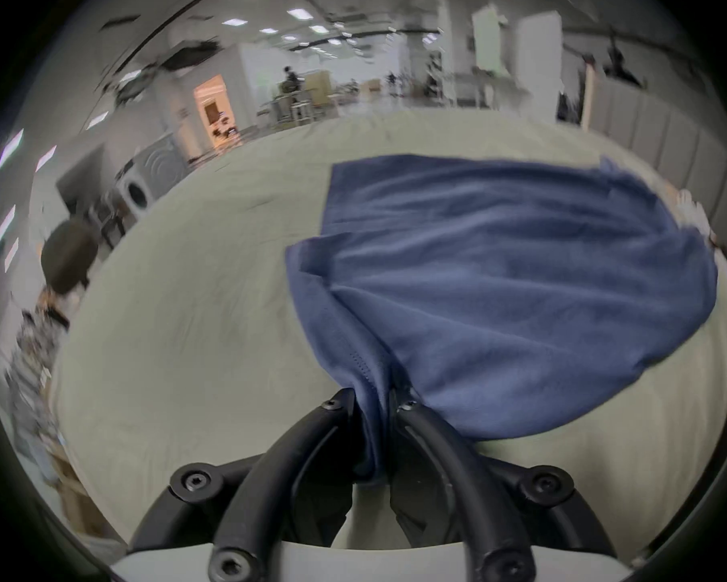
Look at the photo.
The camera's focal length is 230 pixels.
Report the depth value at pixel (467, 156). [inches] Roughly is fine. 11
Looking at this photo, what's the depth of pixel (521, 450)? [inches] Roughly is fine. 3
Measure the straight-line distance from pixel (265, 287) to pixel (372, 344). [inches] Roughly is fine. 4
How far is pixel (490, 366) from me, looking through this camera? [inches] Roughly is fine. 4
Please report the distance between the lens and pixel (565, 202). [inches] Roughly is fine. 6
